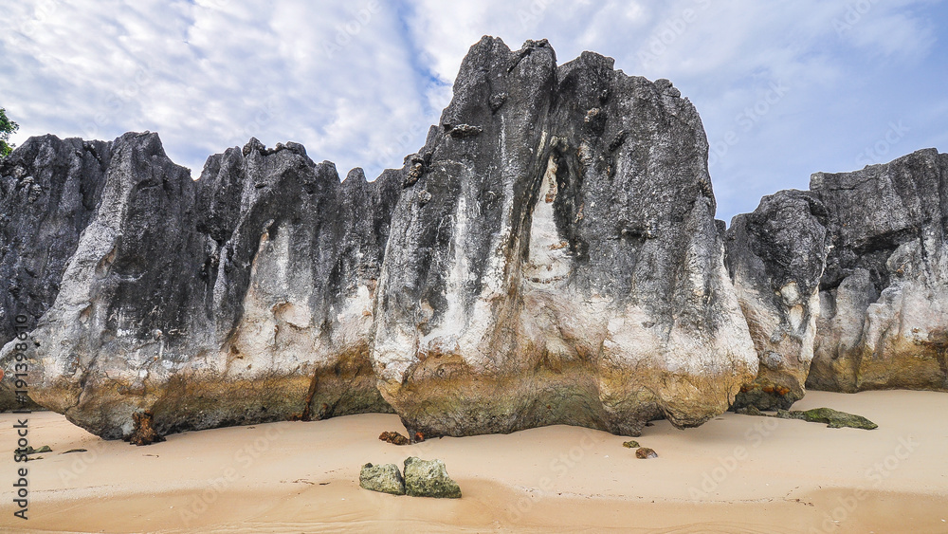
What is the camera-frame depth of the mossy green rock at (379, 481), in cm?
383.8
